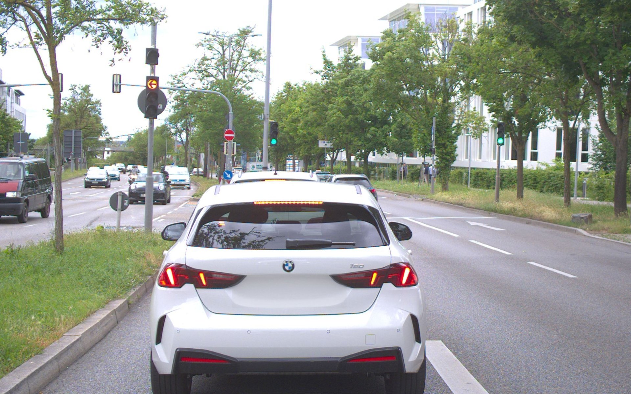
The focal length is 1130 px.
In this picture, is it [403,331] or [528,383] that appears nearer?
[403,331]

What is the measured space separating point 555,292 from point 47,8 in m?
8.18

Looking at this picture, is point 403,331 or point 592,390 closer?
point 403,331

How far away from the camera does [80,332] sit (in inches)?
389

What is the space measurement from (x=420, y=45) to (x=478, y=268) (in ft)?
146

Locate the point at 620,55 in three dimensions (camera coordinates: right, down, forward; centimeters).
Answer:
(857, -382, 3138)

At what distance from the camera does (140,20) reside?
16.3 m

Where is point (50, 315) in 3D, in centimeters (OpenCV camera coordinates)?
(-244, 112, 1042)

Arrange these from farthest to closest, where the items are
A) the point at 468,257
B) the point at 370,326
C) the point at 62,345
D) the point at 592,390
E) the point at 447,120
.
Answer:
the point at 447,120
the point at 468,257
the point at 62,345
the point at 592,390
the point at 370,326

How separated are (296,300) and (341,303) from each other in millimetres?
274

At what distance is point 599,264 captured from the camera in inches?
771

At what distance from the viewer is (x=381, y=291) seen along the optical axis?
6979mm

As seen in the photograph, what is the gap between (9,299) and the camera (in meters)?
11.4

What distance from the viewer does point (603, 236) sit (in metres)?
27.4

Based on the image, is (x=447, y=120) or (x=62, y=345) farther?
(x=447, y=120)

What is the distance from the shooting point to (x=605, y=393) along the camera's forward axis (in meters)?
7.97

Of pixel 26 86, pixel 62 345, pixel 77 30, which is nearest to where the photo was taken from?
pixel 62 345

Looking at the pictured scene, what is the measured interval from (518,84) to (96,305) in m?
29.2

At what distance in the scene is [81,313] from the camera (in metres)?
10.3

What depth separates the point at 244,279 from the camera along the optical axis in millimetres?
6808

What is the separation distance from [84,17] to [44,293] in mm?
4613

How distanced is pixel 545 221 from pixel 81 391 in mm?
26292

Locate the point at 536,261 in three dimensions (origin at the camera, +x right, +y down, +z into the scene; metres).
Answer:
(3.94, 1.21, 19.87)
